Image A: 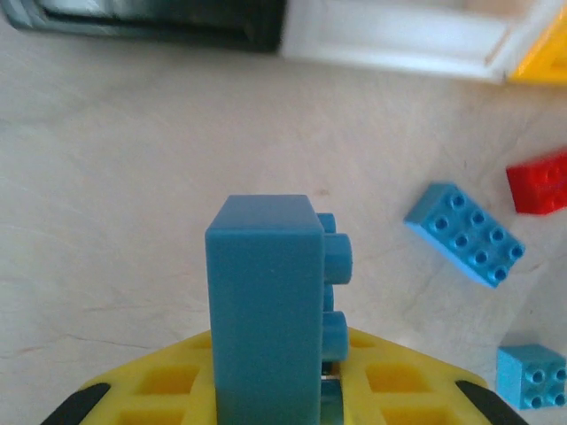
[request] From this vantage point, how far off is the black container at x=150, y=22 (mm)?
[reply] about 154 millimetres
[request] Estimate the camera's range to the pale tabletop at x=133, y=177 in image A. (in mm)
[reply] about 190 millimetres
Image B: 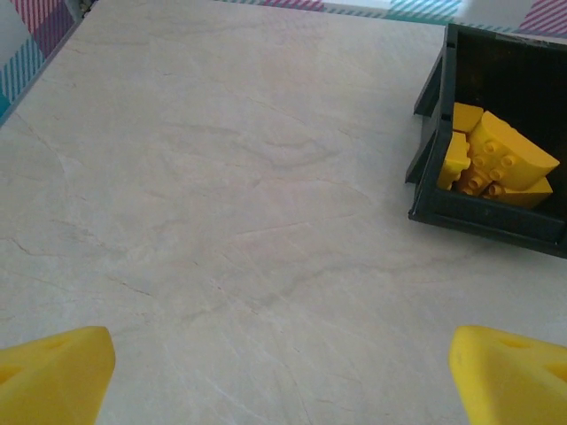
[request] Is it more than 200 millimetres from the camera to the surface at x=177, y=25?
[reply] yes
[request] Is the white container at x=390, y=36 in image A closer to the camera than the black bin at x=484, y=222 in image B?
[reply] yes
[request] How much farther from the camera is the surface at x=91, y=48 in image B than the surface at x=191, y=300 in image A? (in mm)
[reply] 201 millimetres
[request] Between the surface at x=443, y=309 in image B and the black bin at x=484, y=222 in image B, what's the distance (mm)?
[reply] about 71 millimetres
